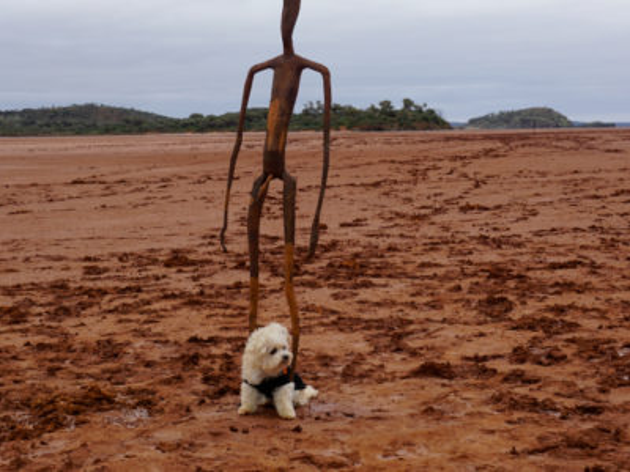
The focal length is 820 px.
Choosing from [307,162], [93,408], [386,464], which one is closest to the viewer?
[386,464]

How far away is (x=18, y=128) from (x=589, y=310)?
6800cm

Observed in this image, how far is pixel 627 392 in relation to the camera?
17.9 ft

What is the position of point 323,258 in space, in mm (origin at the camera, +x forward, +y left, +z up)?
(10785, -112, -298)

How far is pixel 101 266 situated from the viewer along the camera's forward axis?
10.6 m

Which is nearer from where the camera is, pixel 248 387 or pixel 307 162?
pixel 248 387

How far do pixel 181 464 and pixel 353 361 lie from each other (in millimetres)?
2181

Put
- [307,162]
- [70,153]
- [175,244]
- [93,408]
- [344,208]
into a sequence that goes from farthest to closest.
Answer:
[70,153] > [307,162] > [344,208] > [175,244] > [93,408]

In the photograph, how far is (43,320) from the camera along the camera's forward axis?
7.78 meters

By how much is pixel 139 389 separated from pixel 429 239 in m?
6.98

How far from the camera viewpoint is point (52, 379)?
235 inches

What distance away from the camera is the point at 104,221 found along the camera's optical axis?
14.7m

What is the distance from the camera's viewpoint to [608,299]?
7995mm

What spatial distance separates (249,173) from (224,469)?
59.9ft

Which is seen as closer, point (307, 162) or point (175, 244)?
point (175, 244)

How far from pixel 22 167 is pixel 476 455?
77.1 feet

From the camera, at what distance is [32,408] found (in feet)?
17.5

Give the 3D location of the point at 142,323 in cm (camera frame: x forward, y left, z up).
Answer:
(759, 159, -81)

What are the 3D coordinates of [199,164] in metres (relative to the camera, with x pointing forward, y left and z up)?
(25.07, 3.53, 2.18)

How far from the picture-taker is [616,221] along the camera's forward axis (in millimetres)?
13092

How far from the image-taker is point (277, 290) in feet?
29.7

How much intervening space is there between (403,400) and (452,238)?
22.7 feet

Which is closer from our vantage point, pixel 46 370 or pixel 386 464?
pixel 386 464
